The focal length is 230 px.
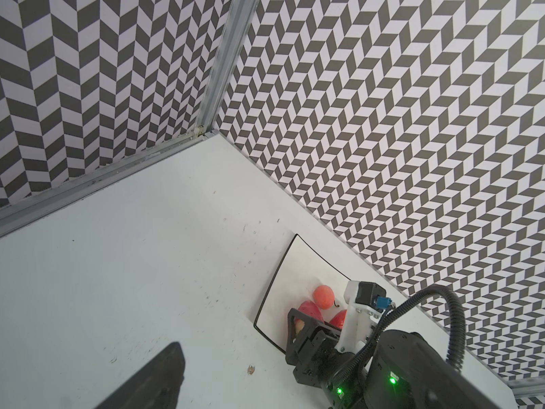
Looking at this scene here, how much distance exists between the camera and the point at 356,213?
58.2 cm

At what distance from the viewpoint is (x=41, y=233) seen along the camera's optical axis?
306 mm

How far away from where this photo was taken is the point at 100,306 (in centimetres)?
28.4

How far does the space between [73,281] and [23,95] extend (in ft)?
0.64

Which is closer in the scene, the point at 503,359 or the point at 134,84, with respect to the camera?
the point at 134,84

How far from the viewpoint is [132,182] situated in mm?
414

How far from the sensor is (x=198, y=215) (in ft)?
1.45

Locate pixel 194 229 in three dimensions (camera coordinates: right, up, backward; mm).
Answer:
(-137, -45, -416)

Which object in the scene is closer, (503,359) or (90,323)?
(90,323)

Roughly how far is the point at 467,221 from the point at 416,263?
155 millimetres

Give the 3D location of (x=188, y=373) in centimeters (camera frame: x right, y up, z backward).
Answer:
(-10.6, -20.1, -28.4)

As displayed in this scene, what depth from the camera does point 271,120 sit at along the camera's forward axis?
0.57 metres

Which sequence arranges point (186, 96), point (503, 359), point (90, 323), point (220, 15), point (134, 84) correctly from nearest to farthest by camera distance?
point (90, 323)
point (134, 84)
point (220, 15)
point (186, 96)
point (503, 359)

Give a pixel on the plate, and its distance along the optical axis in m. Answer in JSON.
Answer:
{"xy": [293, 269], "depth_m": 0.479}

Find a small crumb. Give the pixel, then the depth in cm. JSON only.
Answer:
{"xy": [251, 369], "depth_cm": 32.1}

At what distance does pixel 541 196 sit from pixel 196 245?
65.9 cm

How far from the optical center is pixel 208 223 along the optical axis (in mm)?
441

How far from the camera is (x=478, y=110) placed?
0.40 metres

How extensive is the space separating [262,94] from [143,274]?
430 mm
